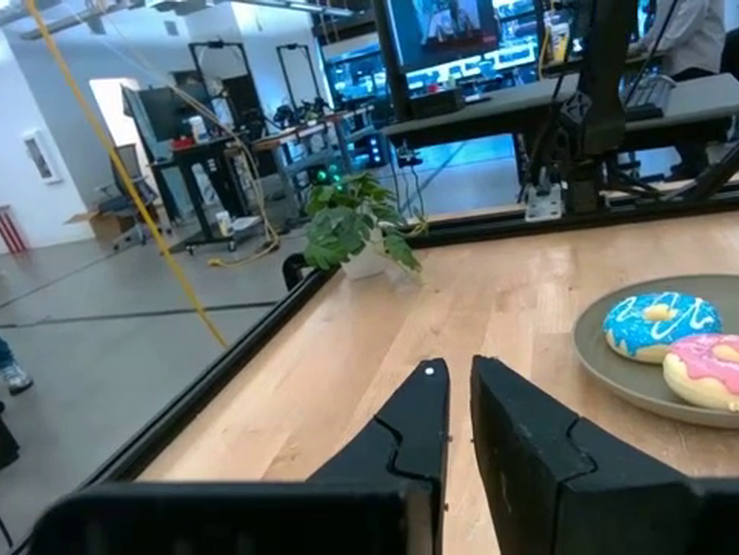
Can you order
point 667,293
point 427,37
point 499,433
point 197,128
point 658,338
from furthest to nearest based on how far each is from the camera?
point 197,128, point 427,37, point 667,293, point 658,338, point 499,433

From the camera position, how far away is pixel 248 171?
411.5 centimetres

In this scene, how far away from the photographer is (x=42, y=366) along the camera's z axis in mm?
2837

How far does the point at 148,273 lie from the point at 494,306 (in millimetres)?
4081

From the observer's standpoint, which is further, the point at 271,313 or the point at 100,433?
the point at 100,433

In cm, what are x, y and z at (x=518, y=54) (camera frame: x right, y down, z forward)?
(41.2, -61.6, 135.1)

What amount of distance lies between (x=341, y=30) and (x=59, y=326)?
339.9cm

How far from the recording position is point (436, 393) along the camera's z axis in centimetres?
8.3

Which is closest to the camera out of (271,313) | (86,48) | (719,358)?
(719,358)

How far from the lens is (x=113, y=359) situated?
2688 mm

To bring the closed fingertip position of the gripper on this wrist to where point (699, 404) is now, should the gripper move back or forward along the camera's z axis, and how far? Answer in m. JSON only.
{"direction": "forward", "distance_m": 0.184}

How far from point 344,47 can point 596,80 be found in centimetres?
432.0

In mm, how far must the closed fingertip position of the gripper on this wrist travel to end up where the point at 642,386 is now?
295

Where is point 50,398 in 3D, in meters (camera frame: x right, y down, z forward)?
(-1.498, 0.570, 2.439)

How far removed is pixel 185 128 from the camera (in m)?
4.026

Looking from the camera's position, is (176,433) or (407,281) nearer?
(176,433)

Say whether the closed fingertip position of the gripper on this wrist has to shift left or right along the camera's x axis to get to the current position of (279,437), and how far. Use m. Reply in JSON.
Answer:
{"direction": "left", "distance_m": 0.090}

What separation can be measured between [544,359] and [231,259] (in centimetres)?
369.8

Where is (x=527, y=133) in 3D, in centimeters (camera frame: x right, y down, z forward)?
(36.2, -33.0, 111.9)

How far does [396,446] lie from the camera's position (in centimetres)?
6.6

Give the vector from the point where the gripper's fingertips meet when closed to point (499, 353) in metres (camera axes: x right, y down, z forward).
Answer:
(0.098, 0.048, 0.330)

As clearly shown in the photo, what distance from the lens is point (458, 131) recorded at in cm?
116.1

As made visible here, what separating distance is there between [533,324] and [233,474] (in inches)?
11.55

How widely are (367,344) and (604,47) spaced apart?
43.9cm

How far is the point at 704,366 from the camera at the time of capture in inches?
11.62

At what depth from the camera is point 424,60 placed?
1.190 m

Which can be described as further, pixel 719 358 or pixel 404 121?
pixel 404 121
